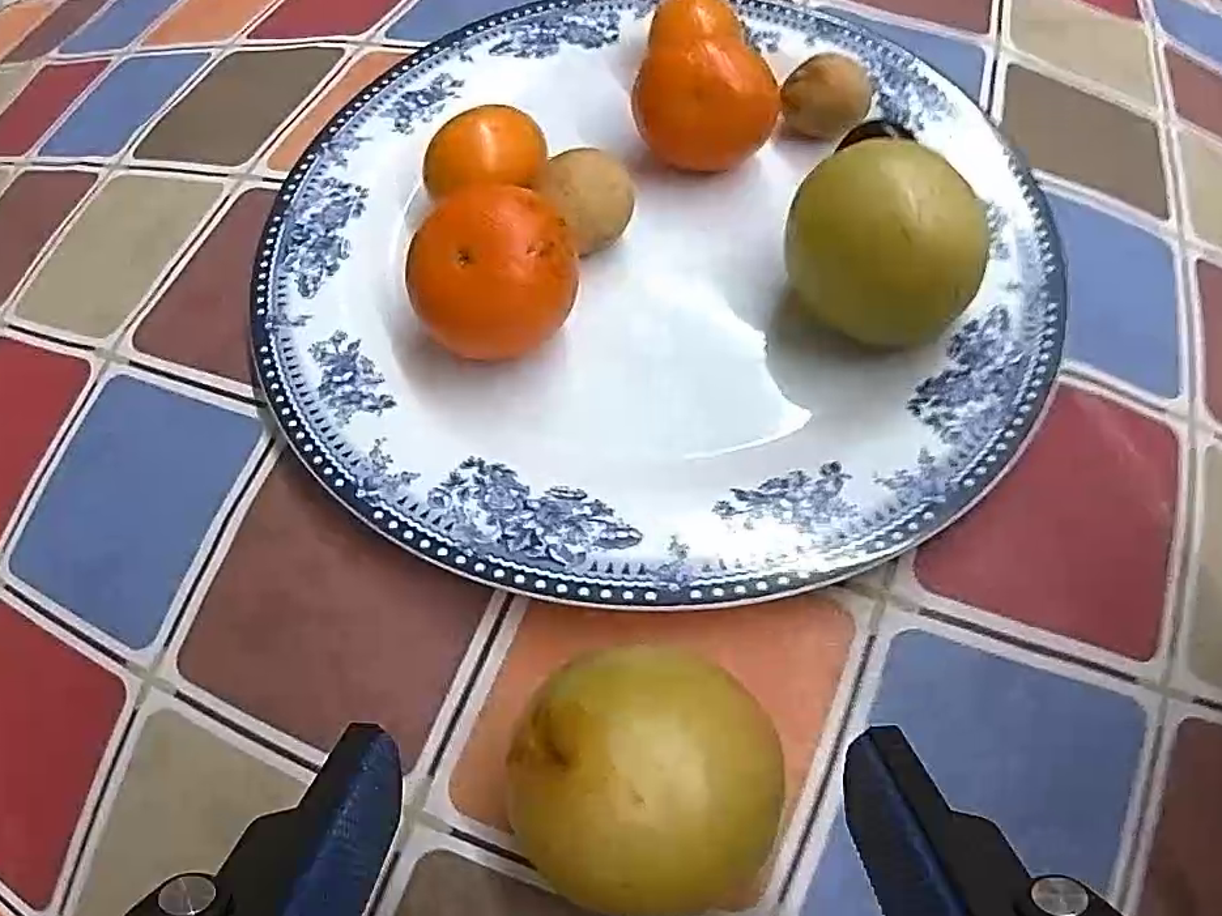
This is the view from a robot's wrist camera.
Could you estimate how far the blue-and-white plate at <693, 443> is from the camera? Answer in a sentence.
As far as I can tell, the blue-and-white plate at <693, 443> is 7.0 in from the camera.
Edge to edge, how wide is the orange at <489, 260>? Tell me briefly.
The orange at <489, 260> is approximately 1.5 in in width.
Report the point-to-point distance between the orange at <489, 260> and the green round fruit at <889, 231>. Answer in a sentence.
The estimated distance from the green round fruit at <889, 231> to the orange at <489, 260> is 3.4 in.
